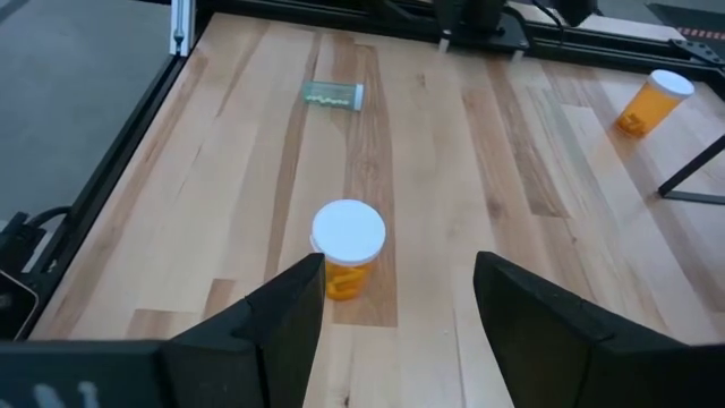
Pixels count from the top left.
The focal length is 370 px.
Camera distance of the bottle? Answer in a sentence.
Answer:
The scene depth at the bottle is 0.21 m.
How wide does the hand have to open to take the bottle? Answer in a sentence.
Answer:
The width of the bottle is 0.04 m.
